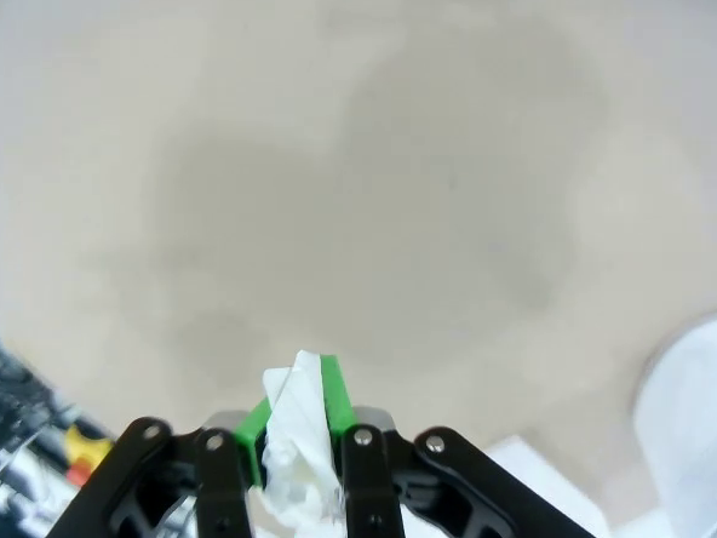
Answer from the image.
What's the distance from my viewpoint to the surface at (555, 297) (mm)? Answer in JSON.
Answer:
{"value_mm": 241}
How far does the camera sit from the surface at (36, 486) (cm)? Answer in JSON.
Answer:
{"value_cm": 67.9}
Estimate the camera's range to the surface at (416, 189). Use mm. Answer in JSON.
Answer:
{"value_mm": 217}
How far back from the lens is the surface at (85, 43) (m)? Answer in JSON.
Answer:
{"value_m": 0.186}
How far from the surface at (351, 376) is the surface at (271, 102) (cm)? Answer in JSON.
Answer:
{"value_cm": 17.9}
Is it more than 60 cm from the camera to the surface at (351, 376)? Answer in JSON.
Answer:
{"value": false}
